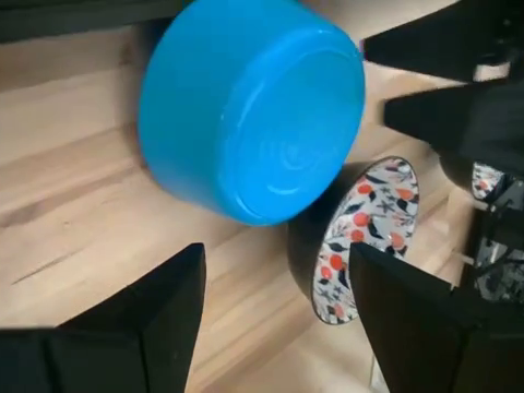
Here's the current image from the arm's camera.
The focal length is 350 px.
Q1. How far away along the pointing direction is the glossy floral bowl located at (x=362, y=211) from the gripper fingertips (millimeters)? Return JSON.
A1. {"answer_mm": 158}

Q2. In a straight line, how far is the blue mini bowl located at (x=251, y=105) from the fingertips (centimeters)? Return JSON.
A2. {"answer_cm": 6}

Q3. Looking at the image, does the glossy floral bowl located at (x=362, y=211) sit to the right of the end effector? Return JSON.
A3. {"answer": true}

